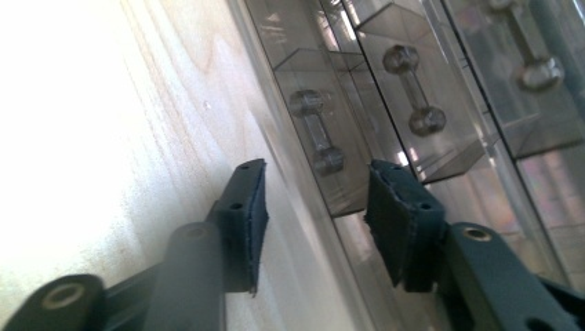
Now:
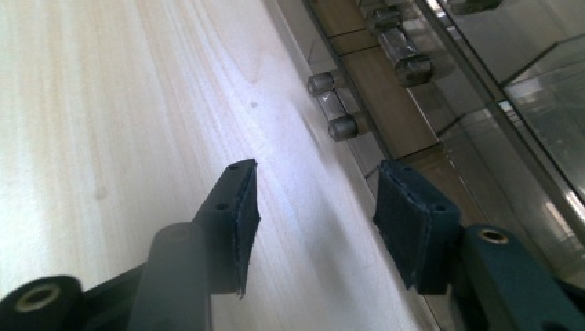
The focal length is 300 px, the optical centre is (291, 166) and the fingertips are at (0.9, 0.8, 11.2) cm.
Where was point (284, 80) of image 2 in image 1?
[243, 82]
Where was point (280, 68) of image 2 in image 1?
[237, 64]
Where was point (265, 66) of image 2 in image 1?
[219, 56]
